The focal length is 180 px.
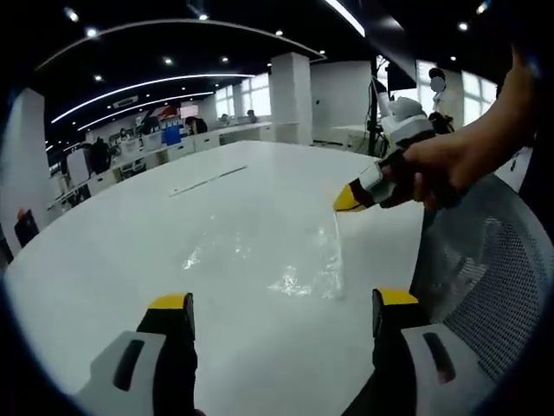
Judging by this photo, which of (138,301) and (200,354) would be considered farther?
(138,301)

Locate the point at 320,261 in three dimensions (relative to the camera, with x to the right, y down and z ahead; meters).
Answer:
(0.055, 0.075, 0.249)

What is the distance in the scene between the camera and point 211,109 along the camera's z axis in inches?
238.83

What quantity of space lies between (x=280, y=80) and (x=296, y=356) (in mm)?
4845

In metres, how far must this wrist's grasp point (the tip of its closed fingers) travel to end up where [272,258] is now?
0.137

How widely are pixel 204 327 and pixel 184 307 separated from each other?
0.118 metres

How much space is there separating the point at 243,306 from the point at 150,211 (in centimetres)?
40.3

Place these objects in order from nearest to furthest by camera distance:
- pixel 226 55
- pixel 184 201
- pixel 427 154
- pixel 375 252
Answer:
pixel 427 154, pixel 375 252, pixel 184 201, pixel 226 55

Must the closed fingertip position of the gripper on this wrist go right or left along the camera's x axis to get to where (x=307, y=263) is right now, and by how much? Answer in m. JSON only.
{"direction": "right", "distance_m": 0.039}

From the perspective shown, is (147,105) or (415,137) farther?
(147,105)

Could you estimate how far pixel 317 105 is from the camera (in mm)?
4554

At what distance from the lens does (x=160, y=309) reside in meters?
0.073

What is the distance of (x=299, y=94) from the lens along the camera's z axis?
3.711 meters

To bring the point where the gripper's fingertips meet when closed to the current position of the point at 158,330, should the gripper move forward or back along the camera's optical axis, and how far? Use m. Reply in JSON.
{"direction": "back", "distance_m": 0.065}

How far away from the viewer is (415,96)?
8.975ft

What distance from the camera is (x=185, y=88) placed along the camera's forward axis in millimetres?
5107

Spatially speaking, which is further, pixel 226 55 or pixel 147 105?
pixel 147 105

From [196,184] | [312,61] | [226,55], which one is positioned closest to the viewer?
[196,184]

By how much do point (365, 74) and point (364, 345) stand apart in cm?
523.5

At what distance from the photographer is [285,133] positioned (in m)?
3.812

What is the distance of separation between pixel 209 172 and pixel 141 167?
12.198 feet

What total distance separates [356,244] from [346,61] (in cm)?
534.9

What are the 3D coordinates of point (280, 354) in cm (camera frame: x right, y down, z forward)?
(-0.1, 14.2, 13.6)

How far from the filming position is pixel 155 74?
3221mm

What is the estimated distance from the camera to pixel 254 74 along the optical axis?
4.808 m

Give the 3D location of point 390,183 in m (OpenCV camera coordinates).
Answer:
(0.139, -0.032, 0.203)

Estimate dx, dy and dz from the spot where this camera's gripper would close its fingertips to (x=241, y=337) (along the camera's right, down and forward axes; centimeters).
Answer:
(-3.9, 8.4, 3.0)
